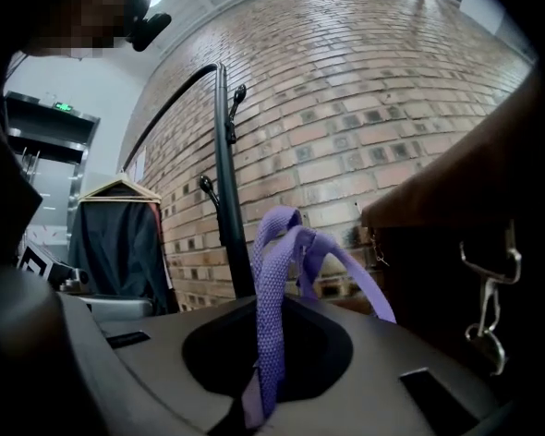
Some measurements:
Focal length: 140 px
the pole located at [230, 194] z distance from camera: 6.5 inches
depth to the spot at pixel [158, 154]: 28.6 inches
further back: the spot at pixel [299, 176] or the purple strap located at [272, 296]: The spot at pixel [299, 176]
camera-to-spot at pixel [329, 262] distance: 13.1 inches
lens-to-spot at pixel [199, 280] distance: 19.9 inches
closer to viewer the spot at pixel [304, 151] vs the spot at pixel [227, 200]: The spot at pixel [227, 200]
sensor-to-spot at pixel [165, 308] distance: 19.8 inches
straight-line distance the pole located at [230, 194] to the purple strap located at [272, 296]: 4.9 inches
